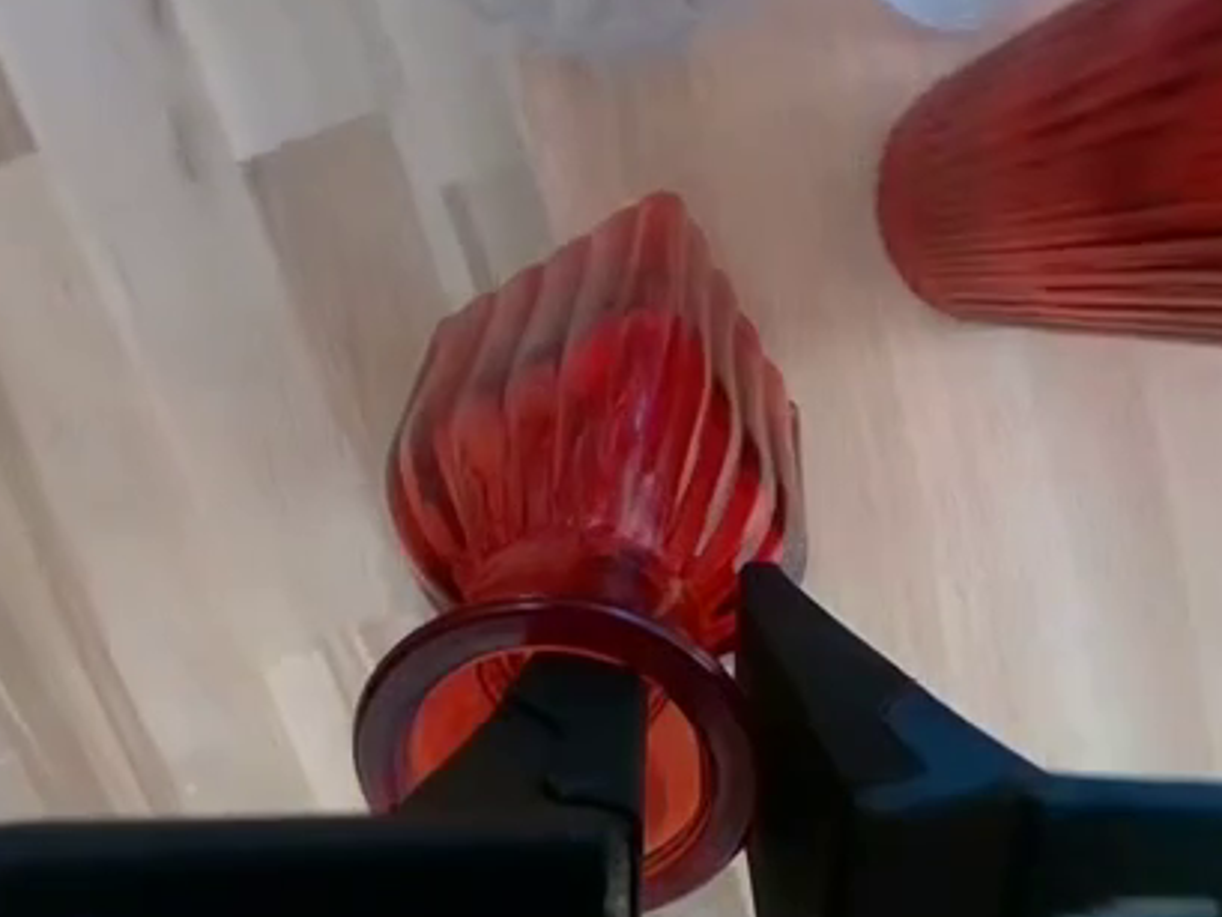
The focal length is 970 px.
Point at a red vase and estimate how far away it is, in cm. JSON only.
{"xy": [590, 461], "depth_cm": 10.6}
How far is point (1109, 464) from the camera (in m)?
0.20
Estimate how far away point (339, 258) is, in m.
0.24
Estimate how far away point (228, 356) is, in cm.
24.0
